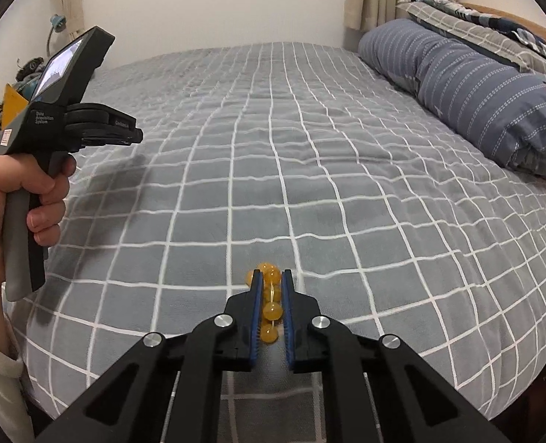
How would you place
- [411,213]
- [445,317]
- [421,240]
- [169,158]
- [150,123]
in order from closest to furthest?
[445,317], [421,240], [411,213], [169,158], [150,123]

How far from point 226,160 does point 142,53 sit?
124.1 centimetres

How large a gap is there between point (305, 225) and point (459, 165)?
27.7 centimetres

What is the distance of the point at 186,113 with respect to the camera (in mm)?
374

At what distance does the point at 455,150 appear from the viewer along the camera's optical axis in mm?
275

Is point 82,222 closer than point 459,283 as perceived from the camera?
No

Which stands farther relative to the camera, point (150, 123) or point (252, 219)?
point (150, 123)

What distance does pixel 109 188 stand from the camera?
214 mm

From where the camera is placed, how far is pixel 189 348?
0.199 ft

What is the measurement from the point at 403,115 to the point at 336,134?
251 mm

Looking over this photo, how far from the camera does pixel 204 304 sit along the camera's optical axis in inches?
5.37

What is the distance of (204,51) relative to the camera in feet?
2.79

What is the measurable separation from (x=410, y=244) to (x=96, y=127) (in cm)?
27.4

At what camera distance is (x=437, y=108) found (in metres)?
0.41

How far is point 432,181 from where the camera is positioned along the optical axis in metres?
0.23

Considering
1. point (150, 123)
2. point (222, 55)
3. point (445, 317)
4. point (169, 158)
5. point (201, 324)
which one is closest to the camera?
point (201, 324)

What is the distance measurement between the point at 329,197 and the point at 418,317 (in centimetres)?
13.1

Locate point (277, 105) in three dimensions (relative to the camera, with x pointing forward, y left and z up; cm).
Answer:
(39.1, -0.9, 21.8)

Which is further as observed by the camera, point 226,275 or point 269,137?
point 269,137

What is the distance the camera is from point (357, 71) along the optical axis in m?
0.71

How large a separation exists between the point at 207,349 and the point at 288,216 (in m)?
0.14

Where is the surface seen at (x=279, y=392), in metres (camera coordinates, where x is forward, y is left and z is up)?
(0.099, -0.004, -0.093)

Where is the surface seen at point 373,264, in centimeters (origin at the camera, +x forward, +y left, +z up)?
(15.9, -7.6, -3.3)
